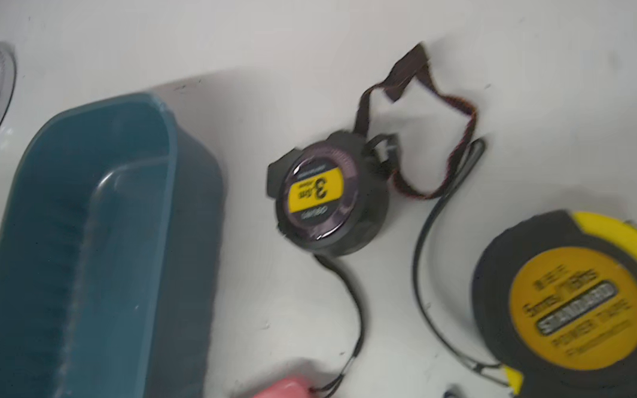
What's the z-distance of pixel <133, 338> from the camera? approximately 26.1cm
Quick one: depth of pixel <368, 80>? approximately 25.6cm
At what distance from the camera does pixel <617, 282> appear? approximately 15.7cm
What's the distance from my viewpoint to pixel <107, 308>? approximately 27.4cm
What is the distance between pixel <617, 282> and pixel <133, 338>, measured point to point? approximately 25.9cm
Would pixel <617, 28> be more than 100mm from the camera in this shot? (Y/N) Y
